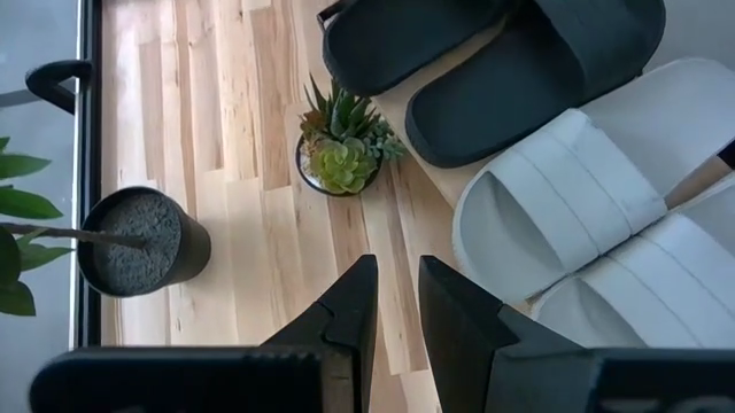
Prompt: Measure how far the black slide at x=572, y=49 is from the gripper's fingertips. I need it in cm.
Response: 24.7 centimeters.

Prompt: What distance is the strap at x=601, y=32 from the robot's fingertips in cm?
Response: 26.6 centimeters.

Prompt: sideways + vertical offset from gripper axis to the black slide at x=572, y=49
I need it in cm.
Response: 13.5 centimeters right / 7.3 centimeters up.

